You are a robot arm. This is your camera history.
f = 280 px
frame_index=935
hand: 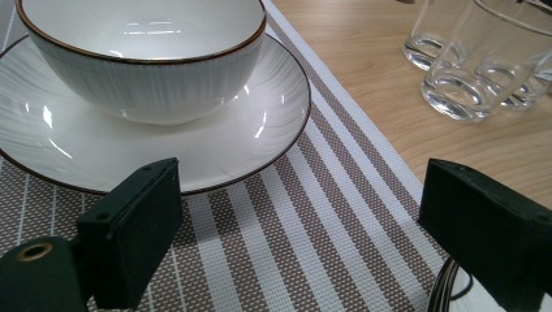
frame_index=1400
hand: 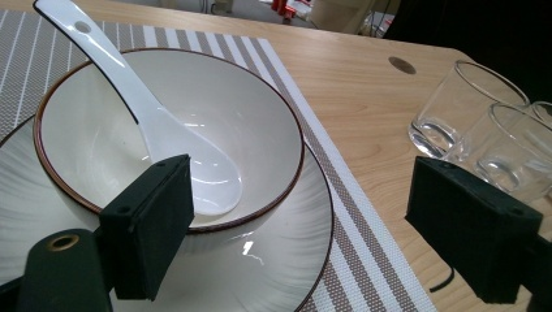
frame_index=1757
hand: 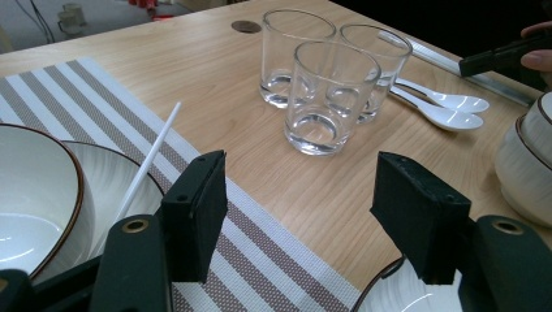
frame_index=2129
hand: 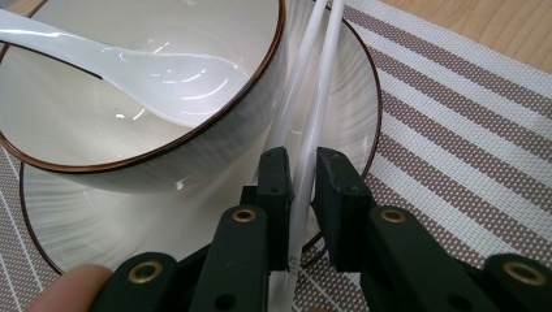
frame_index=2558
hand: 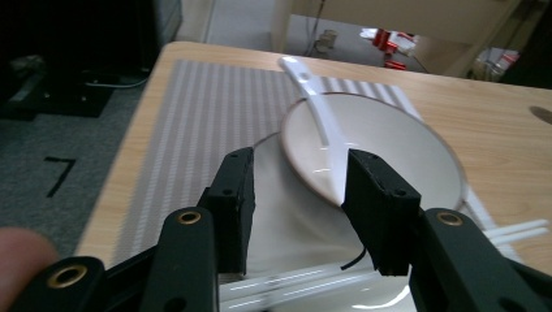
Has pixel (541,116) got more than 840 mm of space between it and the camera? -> no
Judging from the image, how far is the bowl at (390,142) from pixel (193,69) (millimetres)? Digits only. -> 242
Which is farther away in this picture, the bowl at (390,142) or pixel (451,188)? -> bowl at (390,142)
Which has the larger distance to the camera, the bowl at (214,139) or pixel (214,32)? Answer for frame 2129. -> pixel (214,32)
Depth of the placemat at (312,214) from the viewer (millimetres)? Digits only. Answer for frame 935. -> 163
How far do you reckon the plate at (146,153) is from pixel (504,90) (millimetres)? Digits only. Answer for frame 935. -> 269
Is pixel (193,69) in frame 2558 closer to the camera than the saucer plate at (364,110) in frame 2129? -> no
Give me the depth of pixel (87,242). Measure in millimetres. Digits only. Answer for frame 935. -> 60
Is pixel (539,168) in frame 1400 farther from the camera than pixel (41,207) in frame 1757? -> yes
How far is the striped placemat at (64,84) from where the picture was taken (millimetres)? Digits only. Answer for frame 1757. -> 295
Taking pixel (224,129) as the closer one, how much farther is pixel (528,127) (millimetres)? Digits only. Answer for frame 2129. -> 53
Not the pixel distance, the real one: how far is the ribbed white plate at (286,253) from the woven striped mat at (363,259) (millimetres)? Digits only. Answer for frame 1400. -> 62
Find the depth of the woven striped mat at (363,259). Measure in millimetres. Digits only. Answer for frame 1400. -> 195
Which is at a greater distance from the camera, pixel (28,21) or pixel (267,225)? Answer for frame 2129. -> pixel (28,21)
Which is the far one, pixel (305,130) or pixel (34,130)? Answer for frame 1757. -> pixel (305,130)
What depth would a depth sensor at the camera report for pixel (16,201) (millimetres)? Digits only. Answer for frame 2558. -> 862
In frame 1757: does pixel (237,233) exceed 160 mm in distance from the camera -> yes
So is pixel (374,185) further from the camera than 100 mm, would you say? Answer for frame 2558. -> no
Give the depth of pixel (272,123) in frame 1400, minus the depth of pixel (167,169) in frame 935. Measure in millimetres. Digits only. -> 76
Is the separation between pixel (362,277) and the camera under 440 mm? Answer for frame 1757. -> yes
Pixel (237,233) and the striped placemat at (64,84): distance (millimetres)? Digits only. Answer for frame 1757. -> 252
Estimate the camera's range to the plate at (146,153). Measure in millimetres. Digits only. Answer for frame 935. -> 171
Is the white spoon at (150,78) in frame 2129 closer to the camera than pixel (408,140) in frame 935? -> yes
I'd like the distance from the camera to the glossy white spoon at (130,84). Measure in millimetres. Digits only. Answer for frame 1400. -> 143
